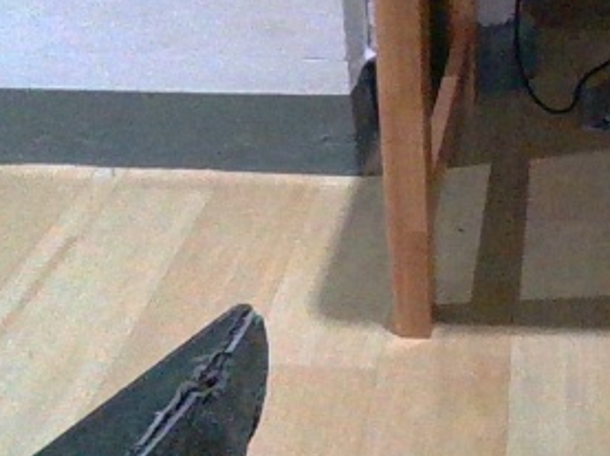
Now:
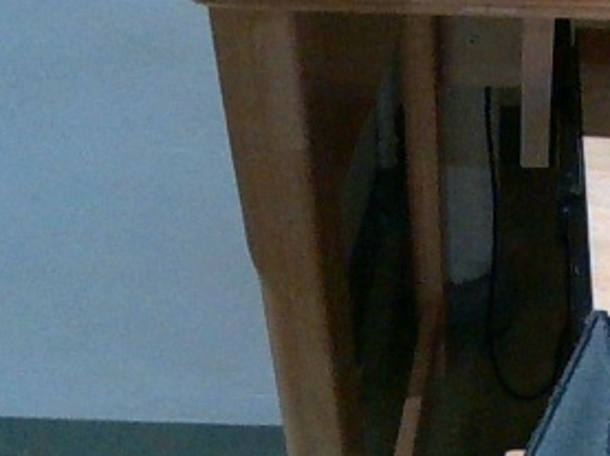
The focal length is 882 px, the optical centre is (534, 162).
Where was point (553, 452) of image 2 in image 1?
on the gripper
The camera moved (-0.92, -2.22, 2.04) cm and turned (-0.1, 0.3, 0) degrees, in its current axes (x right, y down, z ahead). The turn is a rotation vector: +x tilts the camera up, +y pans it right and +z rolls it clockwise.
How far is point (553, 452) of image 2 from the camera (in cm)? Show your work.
Same point in image 1: it moves with the camera, so can't triangulate
Depth by eye ≈ 7.5 cm
